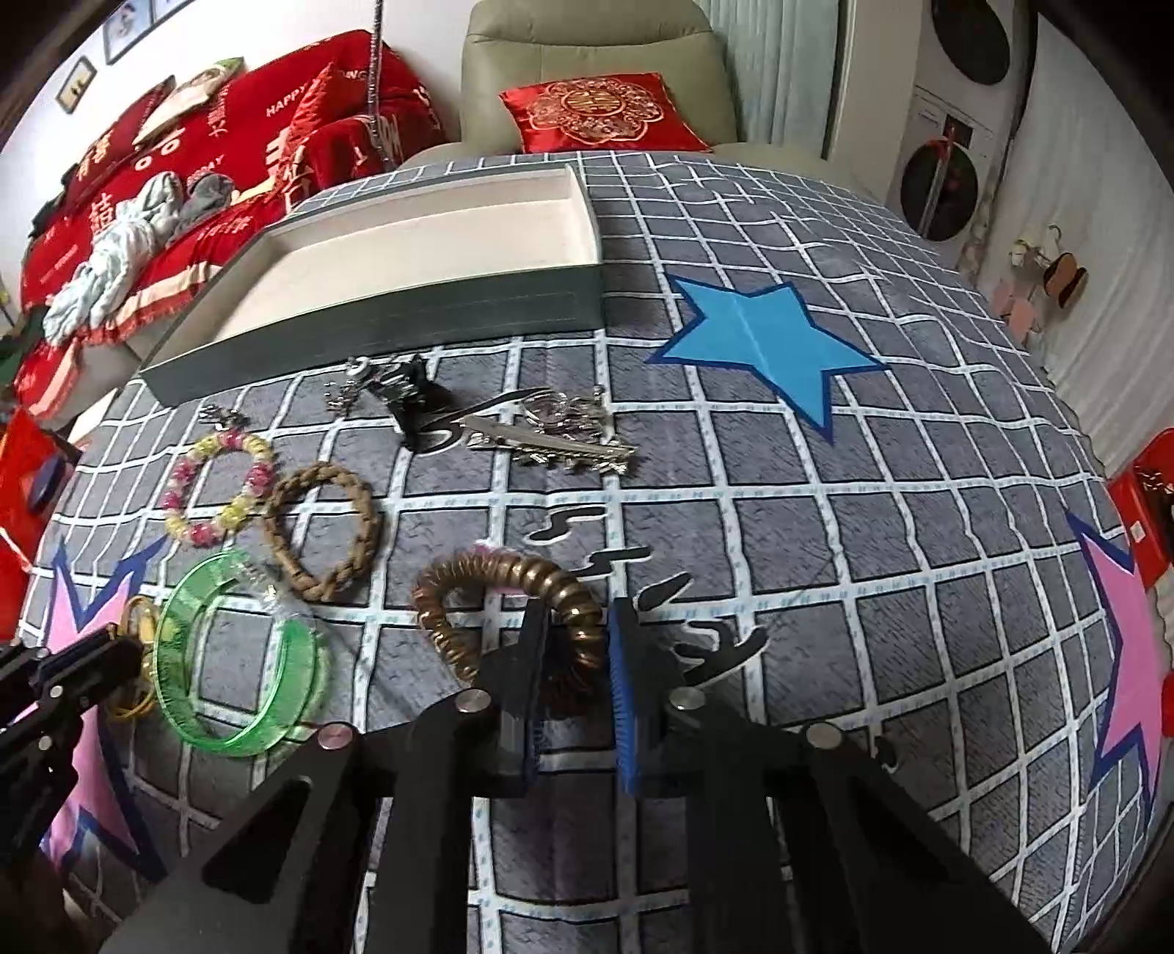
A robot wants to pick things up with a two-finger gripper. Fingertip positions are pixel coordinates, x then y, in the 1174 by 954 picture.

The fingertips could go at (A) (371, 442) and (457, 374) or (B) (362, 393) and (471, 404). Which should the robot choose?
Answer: A

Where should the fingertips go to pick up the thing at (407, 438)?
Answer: [[382, 467], [440, 357]]

